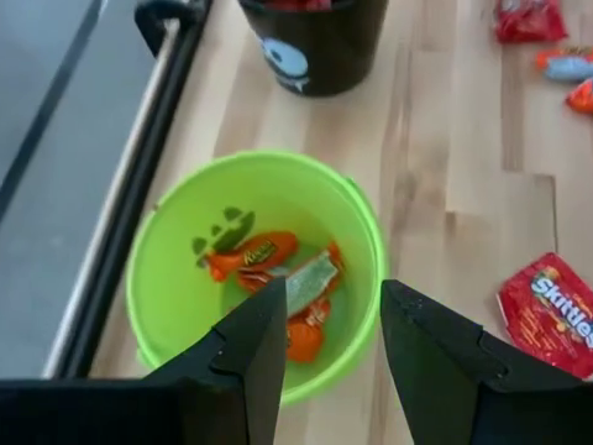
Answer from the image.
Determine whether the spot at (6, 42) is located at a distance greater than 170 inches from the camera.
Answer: No.
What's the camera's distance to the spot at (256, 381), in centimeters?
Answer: 6.4 centimeters.
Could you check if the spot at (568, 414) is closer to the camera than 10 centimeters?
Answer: Yes.
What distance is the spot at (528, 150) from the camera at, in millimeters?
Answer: 349 millimeters.
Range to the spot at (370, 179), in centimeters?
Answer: 35.9 centimeters.
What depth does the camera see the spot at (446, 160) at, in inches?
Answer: 14.0 inches.
